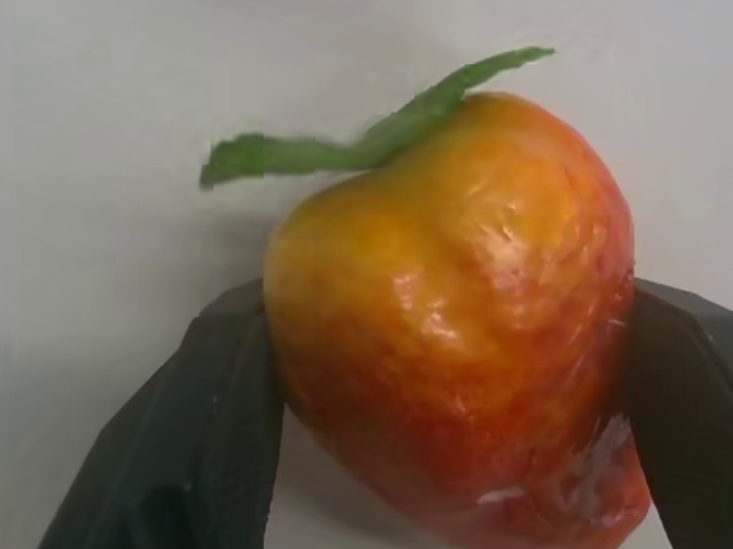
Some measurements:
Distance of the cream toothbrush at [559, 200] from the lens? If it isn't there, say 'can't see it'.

can't see it

Point to the red-orange fruit, then give the depth in inches. If it isn't there, say 'can't see it'.

[462, 352], 2.8 in

Estimate the distance from the camera to the spot at pixel [195, 347].

3.0 in

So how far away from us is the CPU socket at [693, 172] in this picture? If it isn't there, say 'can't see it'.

can't see it

what is distance between the spot at pixel [454, 176] and the spot at pixel [256, 328]

1.2 in

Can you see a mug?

no

